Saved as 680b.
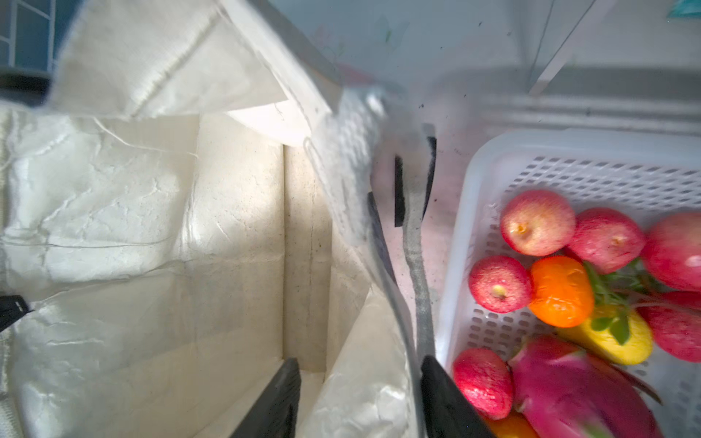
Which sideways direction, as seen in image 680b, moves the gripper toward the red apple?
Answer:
right
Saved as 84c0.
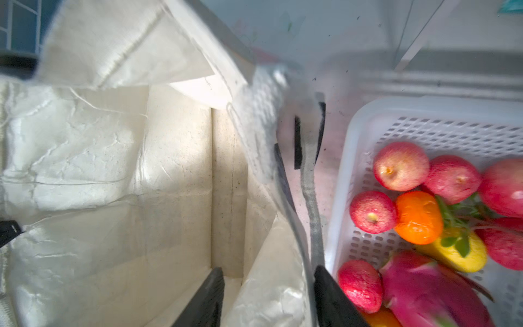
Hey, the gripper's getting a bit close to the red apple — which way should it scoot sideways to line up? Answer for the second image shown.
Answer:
right
